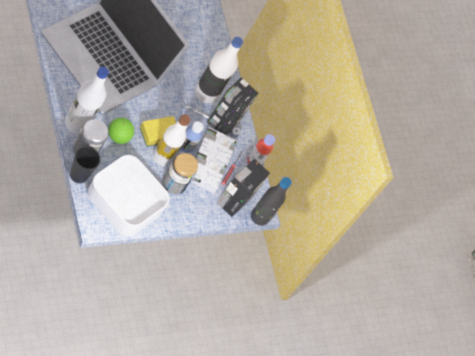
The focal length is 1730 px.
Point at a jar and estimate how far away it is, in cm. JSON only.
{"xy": [180, 173], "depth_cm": 490.5}
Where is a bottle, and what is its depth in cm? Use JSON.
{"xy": [171, 142], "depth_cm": 492.2}
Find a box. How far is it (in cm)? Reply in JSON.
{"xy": [243, 188], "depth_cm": 490.3}
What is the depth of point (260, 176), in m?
4.924
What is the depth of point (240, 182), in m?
4.895
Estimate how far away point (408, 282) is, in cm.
585.5
